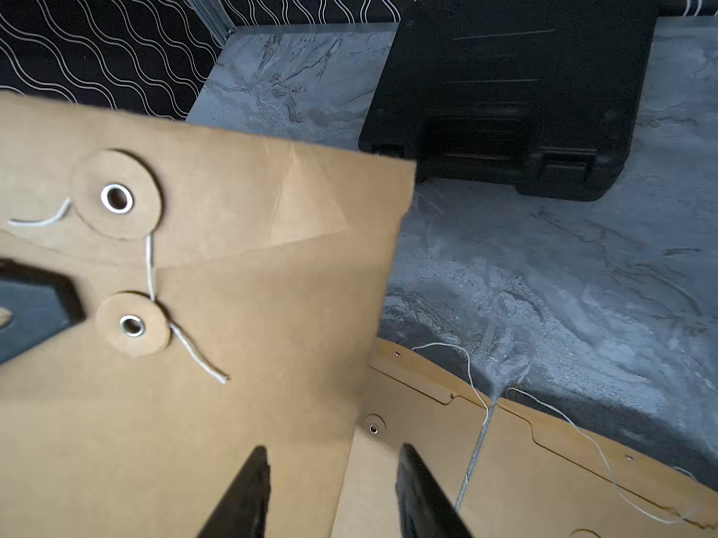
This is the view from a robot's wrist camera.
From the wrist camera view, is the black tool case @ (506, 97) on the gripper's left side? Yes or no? no
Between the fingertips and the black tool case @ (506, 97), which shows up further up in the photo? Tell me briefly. The black tool case @ (506, 97) is further up in the photo.
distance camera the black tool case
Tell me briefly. It's roughly 29.5 cm from the lens.
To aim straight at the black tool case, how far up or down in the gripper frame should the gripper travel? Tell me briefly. Roughly 9.8 cm up.
